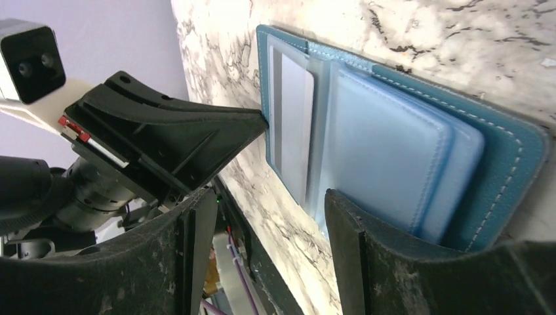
Is the card holder located at (508,164) located at the right of the gripper, in this picture? Return a boolean.
true
